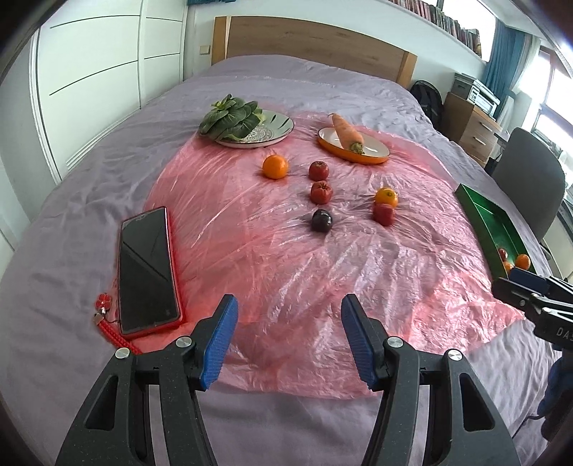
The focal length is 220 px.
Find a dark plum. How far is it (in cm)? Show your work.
Location: (322, 220)
Endpoints: (311, 218), (332, 225)
Size in the image = √((332 - 311)² + (225 - 218)²) = 22 px
Physical size ≈ 2.7 cm
Depth = focal length · physical size / size in the image = 220 · 2.7 / 22 = 27.0 cm
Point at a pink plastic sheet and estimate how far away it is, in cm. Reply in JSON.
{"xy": [272, 265], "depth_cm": 21.5}
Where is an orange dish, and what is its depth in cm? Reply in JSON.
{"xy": [375, 148], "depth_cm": 46.4}
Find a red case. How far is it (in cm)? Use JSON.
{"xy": [175, 275], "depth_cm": 19.9}
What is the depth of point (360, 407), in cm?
13.9
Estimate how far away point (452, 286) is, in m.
0.22
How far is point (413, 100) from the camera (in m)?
1.12
